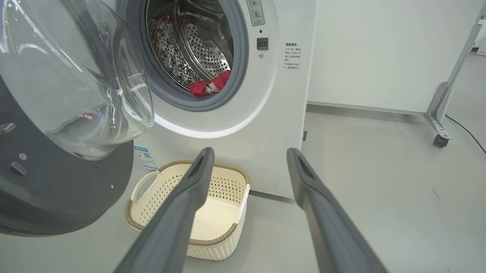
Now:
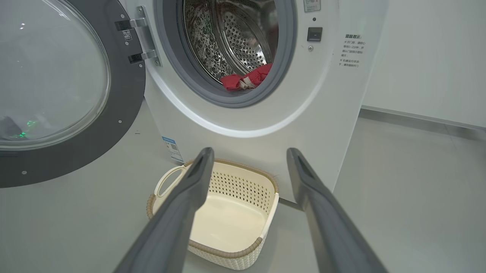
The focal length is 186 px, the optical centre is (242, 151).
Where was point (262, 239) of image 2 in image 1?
[238, 224]
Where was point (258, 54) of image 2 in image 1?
[222, 61]
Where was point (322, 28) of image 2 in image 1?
[268, 38]
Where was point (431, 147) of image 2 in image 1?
[380, 134]
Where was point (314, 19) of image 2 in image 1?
[260, 31]
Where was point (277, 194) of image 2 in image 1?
[248, 185]
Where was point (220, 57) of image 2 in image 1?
[186, 65]
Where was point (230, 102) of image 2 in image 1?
[198, 106]
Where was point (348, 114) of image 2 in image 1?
[297, 108]
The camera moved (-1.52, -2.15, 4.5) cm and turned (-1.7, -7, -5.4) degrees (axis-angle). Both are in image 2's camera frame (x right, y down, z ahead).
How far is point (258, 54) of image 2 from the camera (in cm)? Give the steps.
Same point in image 1: (222, 61)
Lens distortion: small
Without the rotation = (222, 61) rotated by (1.7, 7, 5.4) degrees = (254, 54)
Shift in x = 254 - 258 = -4 px, too small to triangulate
Depth by eye ≈ 68.5 cm
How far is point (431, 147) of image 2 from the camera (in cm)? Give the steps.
Same point in image 1: (380, 134)
Lens distortion: too large to triangulate
Depth by eye ≈ 71.6 cm
